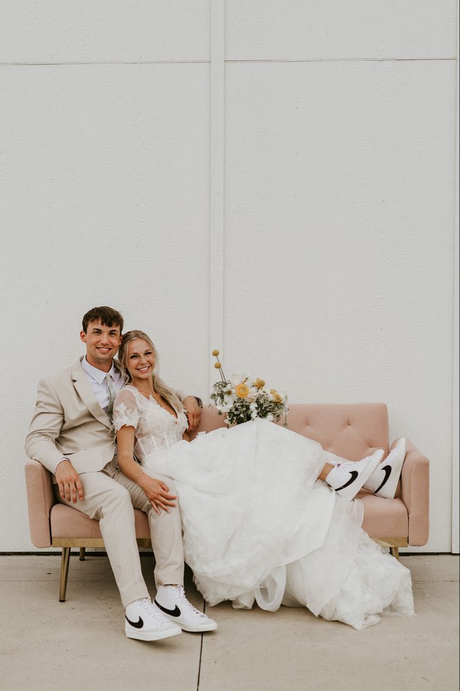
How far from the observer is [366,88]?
3.98 m

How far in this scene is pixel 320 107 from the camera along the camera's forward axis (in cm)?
398

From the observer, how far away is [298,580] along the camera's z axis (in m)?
2.96

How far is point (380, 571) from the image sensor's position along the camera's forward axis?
9.64ft

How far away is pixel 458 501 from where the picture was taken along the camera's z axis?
3969 mm

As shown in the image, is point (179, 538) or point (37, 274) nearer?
point (179, 538)

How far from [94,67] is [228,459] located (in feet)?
8.02

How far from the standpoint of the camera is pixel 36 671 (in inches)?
100.0

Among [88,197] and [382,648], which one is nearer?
[382,648]

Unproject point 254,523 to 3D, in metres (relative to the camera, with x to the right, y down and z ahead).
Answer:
(0.11, 0.78, 2.99)

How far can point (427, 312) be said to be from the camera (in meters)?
4.01

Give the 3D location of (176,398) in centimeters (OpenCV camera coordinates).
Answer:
(-29, 28, 366)

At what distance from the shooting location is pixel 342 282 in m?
4.02

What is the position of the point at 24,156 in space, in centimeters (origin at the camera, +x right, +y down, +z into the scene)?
(-122, -112, 401)

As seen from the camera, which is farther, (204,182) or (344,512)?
(204,182)

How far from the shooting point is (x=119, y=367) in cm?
364

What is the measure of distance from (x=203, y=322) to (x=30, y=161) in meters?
1.39

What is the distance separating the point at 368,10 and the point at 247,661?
3529 millimetres

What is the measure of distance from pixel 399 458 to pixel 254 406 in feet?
2.54

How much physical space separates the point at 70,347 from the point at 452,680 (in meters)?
2.79

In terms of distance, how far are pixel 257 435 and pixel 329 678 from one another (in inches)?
45.4
